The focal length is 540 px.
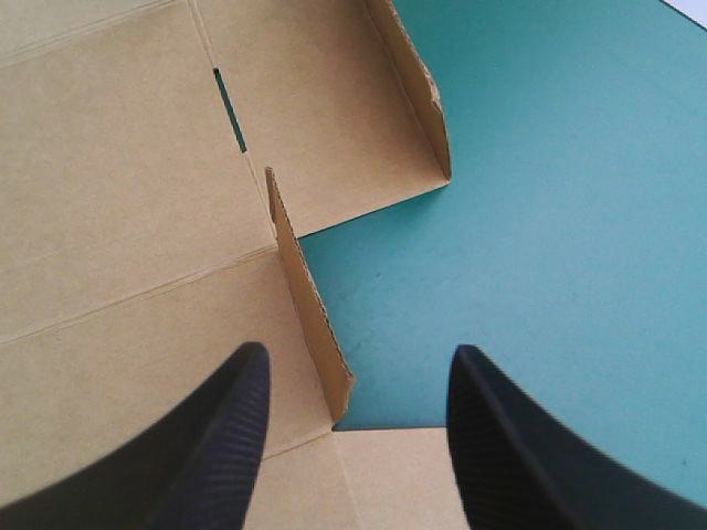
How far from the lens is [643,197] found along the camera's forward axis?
0.991ft

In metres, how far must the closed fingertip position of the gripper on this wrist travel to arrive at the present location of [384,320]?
0.166

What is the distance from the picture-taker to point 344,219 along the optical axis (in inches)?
12.01

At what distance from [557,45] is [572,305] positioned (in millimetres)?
160

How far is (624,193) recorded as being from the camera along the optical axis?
11.94 inches

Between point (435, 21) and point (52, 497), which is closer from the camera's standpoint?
point (52, 497)

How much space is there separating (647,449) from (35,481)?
297mm

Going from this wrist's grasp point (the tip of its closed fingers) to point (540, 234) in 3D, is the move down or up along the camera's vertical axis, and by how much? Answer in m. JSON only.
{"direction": "up", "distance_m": 0.035}

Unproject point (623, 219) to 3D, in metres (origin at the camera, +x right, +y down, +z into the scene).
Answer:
(0.147, -0.011, 0.299)

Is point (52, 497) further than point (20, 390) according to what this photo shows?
No

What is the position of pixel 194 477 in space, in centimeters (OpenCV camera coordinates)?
(-2.0, 3.1, 7.1)

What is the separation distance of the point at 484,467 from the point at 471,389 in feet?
0.044

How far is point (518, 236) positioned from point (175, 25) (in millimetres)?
251

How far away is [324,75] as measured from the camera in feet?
1.099

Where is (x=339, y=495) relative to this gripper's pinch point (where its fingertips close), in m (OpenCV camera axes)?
(-0.007, 0.090, 0.140)

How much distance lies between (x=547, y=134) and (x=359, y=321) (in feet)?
0.503

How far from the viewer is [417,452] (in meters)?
0.267

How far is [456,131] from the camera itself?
319mm

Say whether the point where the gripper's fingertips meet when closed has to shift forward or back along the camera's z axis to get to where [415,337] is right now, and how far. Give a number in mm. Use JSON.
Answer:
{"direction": "forward", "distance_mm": 161}

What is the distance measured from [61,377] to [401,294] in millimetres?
182

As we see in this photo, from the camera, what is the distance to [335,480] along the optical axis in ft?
0.867

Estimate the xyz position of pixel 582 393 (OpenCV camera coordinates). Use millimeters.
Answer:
(114, 76, 272)

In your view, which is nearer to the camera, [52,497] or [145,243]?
[52,497]

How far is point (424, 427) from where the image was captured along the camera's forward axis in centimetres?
27.0

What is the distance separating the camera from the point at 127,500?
0.064m
